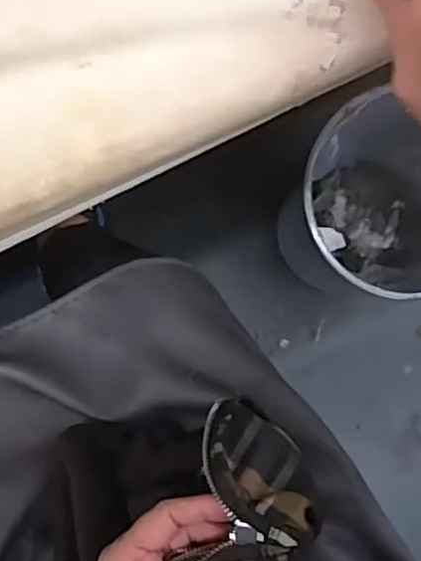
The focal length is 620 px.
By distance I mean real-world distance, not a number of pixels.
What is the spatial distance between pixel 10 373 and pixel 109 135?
0.211 m

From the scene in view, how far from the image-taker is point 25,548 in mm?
399

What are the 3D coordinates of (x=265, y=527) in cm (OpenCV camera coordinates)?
(2.7, 12.5, 30.4)

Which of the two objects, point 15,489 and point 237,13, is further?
point 15,489

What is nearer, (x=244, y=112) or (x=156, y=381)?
(x=244, y=112)

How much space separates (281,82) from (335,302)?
0.715 m

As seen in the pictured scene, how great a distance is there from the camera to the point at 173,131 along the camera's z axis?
307mm

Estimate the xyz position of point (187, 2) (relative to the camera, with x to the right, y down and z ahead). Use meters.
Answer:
(-0.013, -0.127, 0.310)

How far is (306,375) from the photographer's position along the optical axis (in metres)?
1.007

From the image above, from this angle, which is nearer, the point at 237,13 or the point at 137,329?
the point at 237,13

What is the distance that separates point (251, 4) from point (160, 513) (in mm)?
251

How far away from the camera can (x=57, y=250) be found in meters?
0.766

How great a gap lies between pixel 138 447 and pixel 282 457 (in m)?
0.102

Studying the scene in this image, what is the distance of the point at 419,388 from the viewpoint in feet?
3.279

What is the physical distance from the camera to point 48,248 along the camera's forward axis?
29.98 inches

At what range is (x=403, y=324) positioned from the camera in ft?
3.258

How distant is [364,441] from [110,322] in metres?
0.696

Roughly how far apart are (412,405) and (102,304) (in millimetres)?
710

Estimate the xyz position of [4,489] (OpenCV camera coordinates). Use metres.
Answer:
(-0.140, 0.142, 0.393)

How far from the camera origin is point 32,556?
15.83 inches

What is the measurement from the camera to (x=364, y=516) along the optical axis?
392mm
